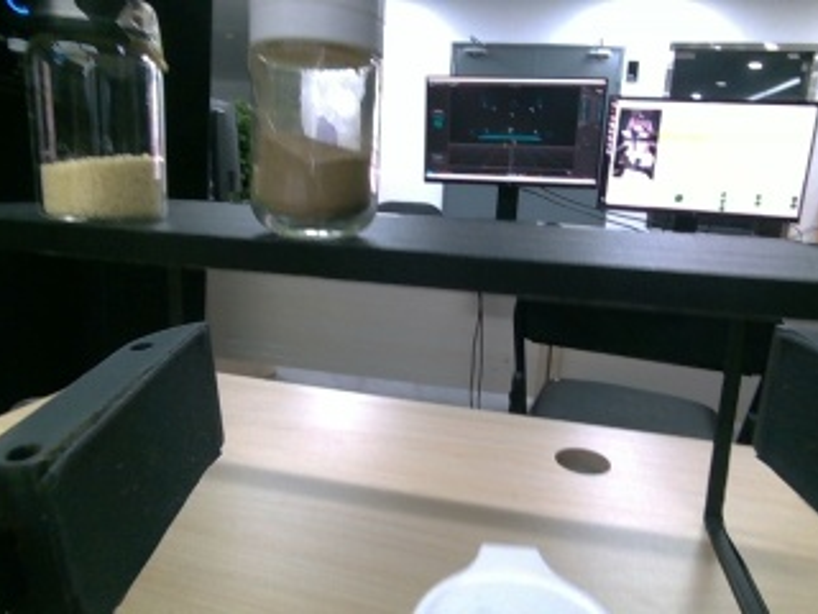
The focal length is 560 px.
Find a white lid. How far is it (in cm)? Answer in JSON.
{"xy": [295, 24], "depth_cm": 22.2}
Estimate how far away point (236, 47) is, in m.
4.755
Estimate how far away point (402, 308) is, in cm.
169.3
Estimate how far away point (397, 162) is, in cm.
477.8
